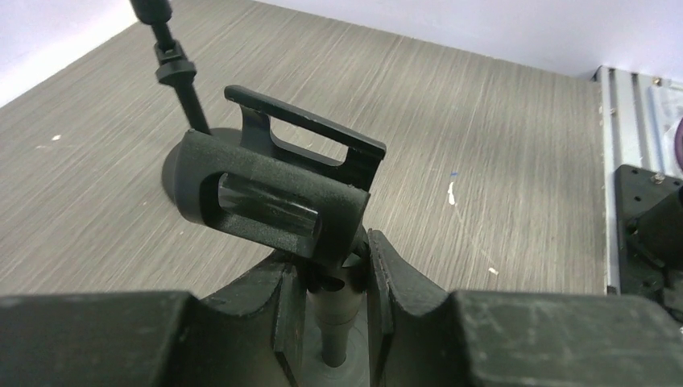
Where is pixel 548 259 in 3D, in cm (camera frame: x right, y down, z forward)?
(19.4, 5.9, 32.3)

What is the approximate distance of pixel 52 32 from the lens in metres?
0.492

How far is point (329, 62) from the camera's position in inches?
19.84

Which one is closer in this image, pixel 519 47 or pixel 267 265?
pixel 267 265

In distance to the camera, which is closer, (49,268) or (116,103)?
(49,268)

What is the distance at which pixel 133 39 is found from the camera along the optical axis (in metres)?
0.531

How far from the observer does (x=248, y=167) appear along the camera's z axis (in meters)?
0.087

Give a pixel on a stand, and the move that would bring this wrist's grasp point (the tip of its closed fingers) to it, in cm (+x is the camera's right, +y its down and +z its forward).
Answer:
(332,326), offset (-0.1, 3.6, -0.8)

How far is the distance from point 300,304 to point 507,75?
50.5 cm

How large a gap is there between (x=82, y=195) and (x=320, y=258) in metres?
0.367

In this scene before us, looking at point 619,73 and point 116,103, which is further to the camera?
point 619,73

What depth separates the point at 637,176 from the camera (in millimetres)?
371

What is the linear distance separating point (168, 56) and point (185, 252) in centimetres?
16.9

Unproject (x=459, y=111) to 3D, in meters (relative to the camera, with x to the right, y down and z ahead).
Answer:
(0.152, -0.108, 0.445)

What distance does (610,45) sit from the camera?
488 millimetres

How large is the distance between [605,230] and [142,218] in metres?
0.459

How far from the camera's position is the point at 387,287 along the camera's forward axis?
85 mm

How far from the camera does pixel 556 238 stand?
337 millimetres
